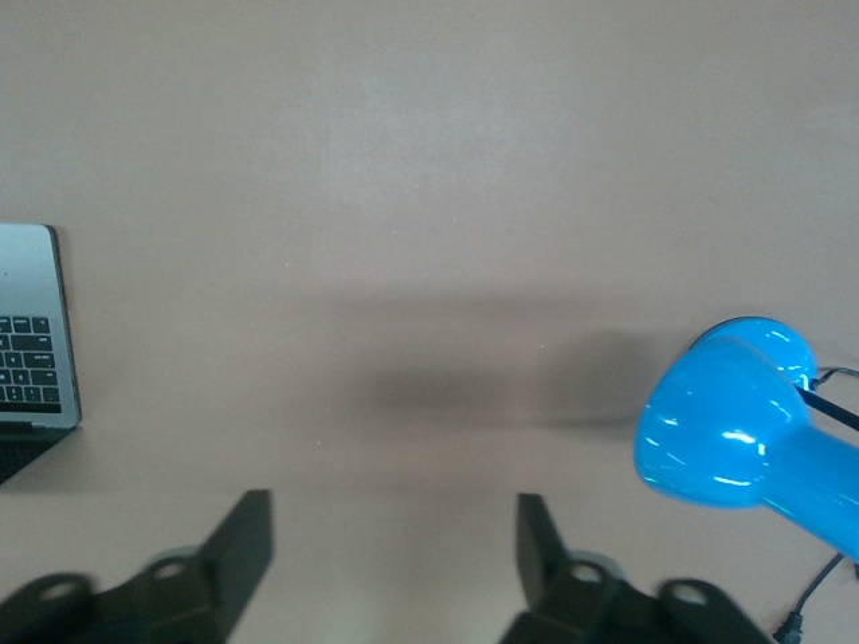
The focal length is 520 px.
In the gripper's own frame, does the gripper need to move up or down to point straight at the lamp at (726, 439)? down
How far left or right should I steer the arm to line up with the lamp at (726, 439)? right: 17.9 centimeters
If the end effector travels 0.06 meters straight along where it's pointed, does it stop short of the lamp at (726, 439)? yep
